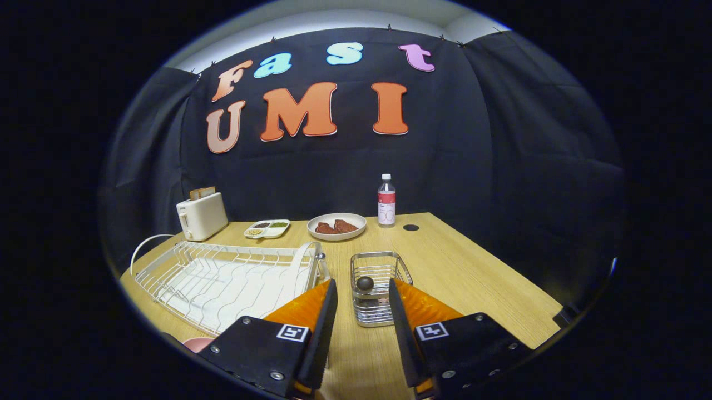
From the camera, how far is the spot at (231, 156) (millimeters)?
Roughly 698 millimeters.
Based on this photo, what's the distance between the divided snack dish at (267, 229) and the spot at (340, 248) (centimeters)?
Roughly 28.6 centimeters.
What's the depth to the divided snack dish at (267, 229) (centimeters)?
Roughly 55.7 centimeters.
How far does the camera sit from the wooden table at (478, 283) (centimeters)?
Roughly 25.8 centimeters.
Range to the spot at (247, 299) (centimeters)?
Roughly 22.6 centimeters.
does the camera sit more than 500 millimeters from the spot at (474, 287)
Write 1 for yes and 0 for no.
0
